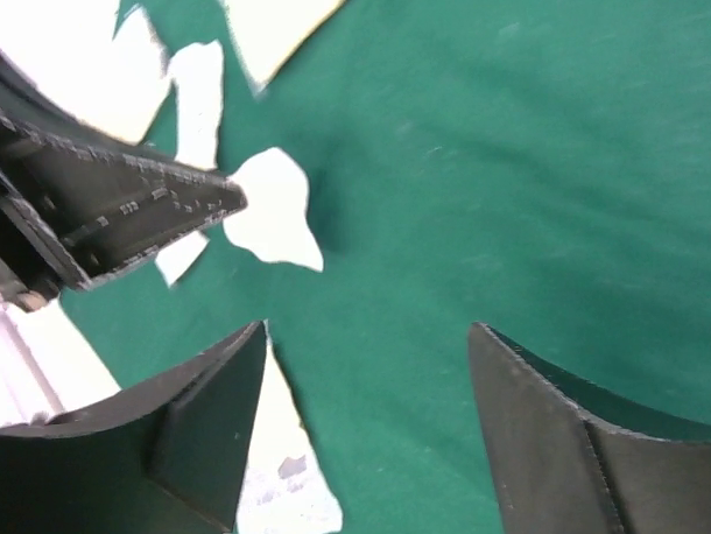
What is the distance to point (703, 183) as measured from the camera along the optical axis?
15.4 cm

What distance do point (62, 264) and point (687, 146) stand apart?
252 millimetres

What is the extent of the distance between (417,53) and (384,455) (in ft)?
0.676

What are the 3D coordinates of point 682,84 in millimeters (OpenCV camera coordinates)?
(116, -64, 158)

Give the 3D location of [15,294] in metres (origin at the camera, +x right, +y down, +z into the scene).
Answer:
(-0.138, 0.011, 0.188)

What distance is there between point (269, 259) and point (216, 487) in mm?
183

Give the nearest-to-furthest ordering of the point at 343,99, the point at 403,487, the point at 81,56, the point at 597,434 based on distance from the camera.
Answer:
the point at 597,434, the point at 403,487, the point at 343,99, the point at 81,56

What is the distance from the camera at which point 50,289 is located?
0.640 ft

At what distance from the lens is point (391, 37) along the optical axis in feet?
0.770

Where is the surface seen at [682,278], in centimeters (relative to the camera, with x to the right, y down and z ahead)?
(11.7, 0.4, 15.8)

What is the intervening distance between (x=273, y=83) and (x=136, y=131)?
0.157 metres

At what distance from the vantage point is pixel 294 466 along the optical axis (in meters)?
0.277

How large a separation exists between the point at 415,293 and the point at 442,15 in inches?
5.22

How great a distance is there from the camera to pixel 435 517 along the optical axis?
221mm

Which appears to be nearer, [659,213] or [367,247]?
[659,213]

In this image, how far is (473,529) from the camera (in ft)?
0.685

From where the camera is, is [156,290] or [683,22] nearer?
[683,22]

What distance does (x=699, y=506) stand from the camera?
4.8 centimetres

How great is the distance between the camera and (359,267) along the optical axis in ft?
0.821

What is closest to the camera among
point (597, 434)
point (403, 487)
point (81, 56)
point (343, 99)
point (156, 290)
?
point (597, 434)

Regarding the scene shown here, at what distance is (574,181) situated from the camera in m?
0.181

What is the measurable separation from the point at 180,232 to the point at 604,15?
20.3cm

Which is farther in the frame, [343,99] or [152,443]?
[343,99]
